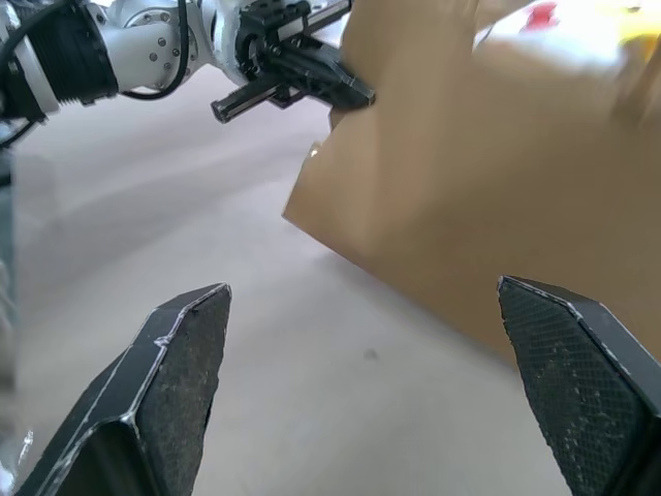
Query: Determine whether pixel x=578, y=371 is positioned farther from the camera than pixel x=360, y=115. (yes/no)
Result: no
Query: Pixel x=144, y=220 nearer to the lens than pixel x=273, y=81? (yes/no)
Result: no
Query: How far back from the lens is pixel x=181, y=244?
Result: About 11.6 inches from the camera.
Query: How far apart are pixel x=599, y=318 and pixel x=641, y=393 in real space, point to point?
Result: roughly 0.6 inches
